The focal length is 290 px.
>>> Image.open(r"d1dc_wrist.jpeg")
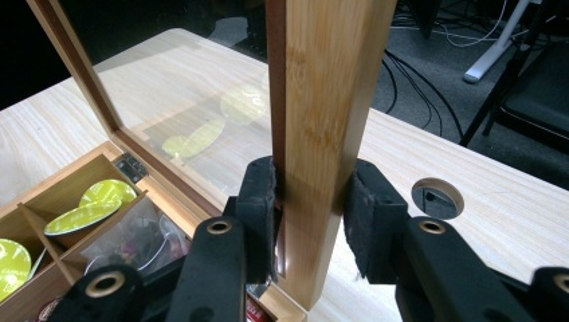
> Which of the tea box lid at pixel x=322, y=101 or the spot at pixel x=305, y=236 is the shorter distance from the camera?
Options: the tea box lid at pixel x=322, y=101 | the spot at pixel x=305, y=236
the tea box lid at pixel x=322, y=101
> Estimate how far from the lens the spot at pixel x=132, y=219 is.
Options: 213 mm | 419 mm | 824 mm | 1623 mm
213 mm
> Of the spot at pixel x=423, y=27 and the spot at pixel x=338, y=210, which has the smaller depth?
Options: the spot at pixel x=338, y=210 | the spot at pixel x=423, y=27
the spot at pixel x=338, y=210
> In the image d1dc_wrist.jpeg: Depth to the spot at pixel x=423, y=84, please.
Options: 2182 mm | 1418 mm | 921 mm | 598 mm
1418 mm
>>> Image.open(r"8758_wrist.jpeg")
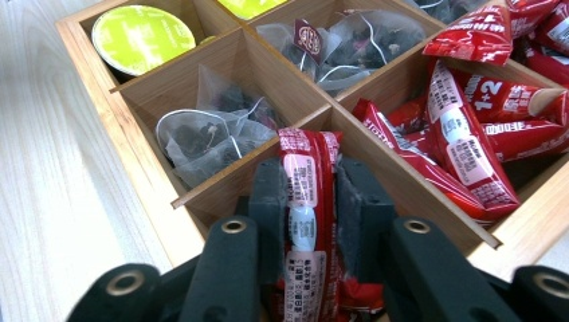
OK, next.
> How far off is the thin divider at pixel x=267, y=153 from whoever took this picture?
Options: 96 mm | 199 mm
96 mm
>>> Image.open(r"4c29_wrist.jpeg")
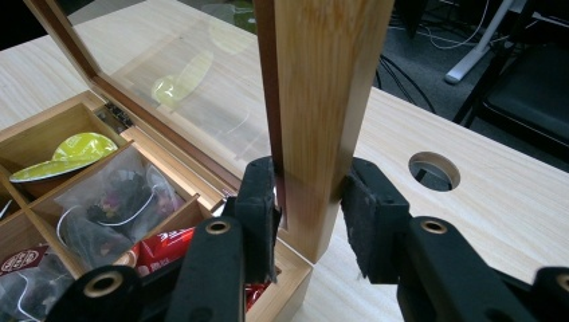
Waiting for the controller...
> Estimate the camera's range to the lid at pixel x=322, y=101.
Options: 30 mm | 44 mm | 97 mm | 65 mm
65 mm
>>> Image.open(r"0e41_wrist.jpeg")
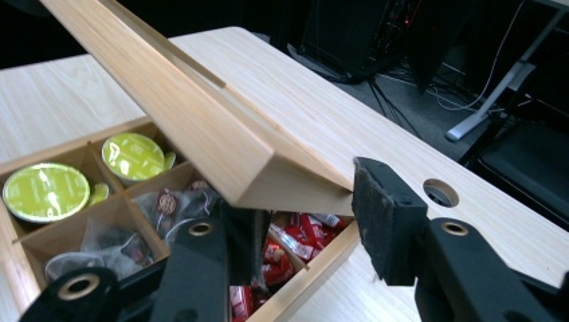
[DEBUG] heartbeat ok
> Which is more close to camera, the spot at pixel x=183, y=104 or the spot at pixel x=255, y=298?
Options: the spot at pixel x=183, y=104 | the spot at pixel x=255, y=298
the spot at pixel x=183, y=104
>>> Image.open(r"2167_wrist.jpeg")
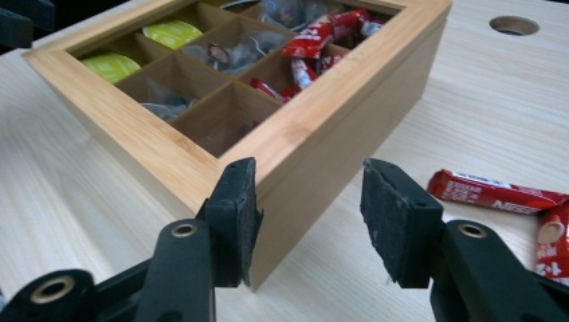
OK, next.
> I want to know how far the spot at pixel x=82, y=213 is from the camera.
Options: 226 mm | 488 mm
226 mm
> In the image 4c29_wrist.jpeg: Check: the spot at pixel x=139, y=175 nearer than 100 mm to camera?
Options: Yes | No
No
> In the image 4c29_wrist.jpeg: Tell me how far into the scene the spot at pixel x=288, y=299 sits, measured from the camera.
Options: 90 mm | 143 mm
143 mm
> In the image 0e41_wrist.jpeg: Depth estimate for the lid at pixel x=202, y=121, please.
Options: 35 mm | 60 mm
60 mm
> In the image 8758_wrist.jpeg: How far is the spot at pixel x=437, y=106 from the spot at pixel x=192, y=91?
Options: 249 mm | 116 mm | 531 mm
116 mm
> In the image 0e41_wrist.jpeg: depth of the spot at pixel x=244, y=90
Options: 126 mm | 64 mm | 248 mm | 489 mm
489 mm
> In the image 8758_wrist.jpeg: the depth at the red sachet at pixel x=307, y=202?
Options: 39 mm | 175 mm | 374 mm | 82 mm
82 mm
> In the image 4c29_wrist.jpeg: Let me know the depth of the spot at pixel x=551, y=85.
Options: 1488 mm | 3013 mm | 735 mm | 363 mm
735 mm
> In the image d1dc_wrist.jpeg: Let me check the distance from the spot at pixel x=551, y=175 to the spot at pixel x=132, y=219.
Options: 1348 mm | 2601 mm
1348 mm
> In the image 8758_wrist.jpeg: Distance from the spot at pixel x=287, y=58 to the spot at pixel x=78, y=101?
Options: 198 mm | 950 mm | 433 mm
198 mm
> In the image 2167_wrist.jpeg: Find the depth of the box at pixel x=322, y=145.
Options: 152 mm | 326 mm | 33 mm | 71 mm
152 mm
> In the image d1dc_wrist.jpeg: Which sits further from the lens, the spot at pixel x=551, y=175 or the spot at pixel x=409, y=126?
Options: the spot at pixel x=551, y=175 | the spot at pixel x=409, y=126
the spot at pixel x=551, y=175
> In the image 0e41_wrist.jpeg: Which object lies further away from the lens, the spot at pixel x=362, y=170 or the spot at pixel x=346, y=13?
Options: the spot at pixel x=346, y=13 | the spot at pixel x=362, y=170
the spot at pixel x=346, y=13
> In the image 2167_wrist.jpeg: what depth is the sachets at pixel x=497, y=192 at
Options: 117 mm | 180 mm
180 mm
